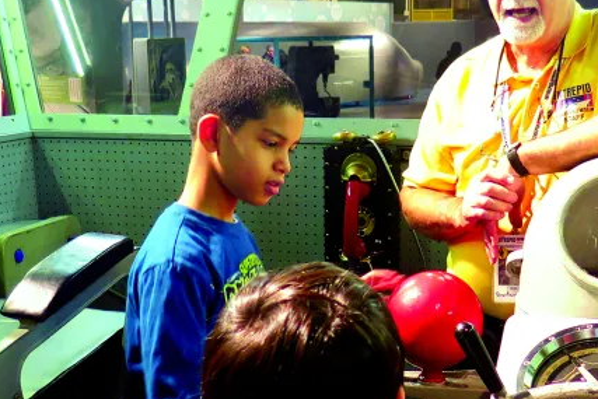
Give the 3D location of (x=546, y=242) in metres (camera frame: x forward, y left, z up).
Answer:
(1.51, -0.42, -0.07)

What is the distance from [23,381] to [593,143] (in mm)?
1411

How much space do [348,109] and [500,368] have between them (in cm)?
919

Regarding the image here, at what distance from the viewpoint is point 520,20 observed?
2.00m

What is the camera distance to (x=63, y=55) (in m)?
3.95

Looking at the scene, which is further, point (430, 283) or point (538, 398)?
point (430, 283)

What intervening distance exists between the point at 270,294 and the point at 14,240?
2.19 meters

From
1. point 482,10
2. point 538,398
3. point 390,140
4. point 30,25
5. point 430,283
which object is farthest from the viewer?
point 482,10

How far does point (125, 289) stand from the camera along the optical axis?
10.0 feet

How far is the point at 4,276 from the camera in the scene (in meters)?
2.87

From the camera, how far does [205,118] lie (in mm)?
1793

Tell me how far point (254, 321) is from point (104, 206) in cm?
235

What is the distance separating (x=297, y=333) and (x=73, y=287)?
4.03ft

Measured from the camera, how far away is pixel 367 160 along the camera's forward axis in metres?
2.65

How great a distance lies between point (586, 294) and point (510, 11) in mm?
798

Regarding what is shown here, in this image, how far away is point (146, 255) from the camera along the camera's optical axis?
1.66 metres

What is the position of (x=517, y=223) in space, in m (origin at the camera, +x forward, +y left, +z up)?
(2.04, -0.50, -0.05)

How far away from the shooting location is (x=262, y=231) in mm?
2886

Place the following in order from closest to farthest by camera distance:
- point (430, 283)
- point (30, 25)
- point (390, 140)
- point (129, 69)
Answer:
point (430, 283) < point (390, 140) < point (30, 25) < point (129, 69)

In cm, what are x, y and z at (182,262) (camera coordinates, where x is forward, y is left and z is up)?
(161, 20, -11)

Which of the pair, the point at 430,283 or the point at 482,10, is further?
the point at 482,10

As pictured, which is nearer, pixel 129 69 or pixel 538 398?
pixel 538 398

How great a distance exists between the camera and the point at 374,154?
2645 millimetres
